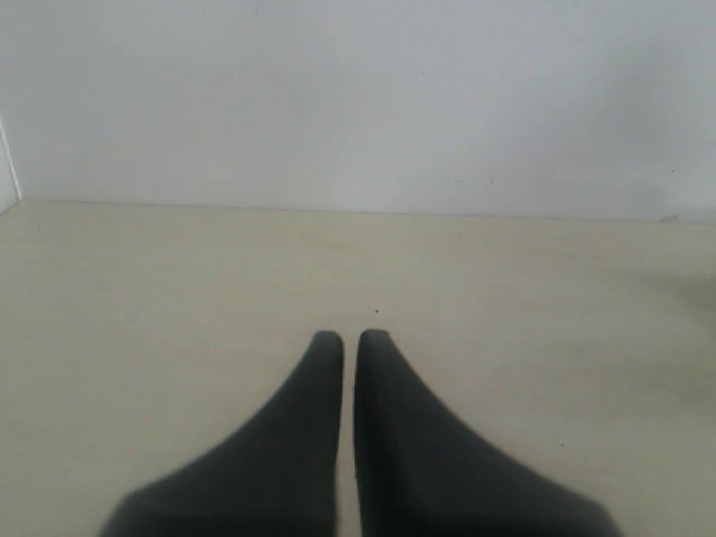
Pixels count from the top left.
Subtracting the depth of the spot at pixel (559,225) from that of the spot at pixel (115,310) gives -17.9 centimeters.
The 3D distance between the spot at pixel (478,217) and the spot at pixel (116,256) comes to 42.1 centimeters.
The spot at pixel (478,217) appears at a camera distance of 68.9 centimeters.
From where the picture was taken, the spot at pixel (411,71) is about 62.1 centimeters away.
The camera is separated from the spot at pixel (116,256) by 58.2 centimeters.
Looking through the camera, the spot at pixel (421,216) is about 69.0 centimeters away.
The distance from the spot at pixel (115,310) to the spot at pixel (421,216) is 36.8 centimeters.
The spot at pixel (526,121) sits 64.1 centimeters from the camera.
